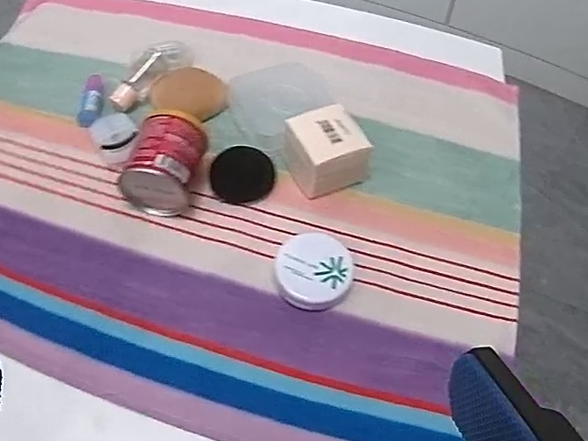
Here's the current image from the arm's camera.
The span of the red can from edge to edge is 4.8 cm.
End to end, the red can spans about 7.9 cm.
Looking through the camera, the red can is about 38.9 cm away.
